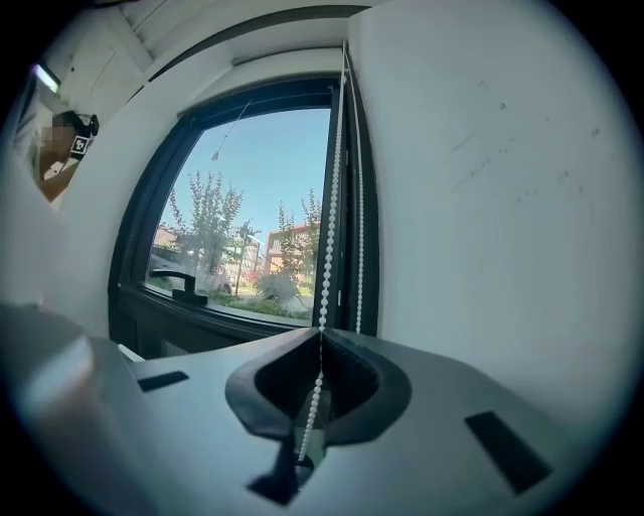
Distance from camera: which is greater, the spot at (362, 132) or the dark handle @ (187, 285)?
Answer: the dark handle @ (187, 285)
